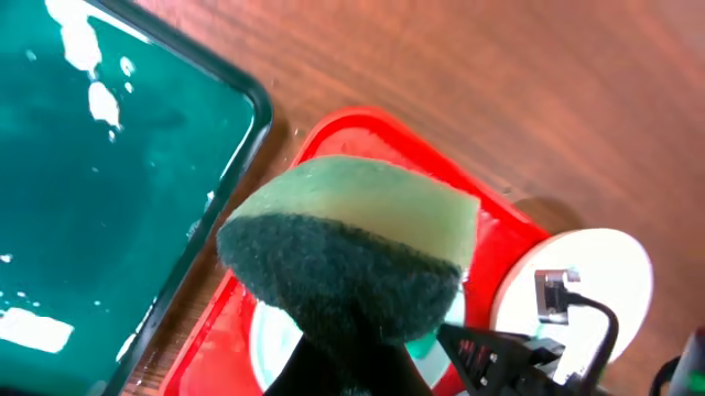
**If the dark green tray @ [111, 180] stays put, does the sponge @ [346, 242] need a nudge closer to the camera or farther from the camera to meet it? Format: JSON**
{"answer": "farther"}

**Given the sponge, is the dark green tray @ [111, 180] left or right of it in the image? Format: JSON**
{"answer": "left"}

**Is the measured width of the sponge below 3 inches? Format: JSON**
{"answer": true}

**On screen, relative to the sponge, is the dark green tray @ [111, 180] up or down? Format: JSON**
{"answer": "up"}

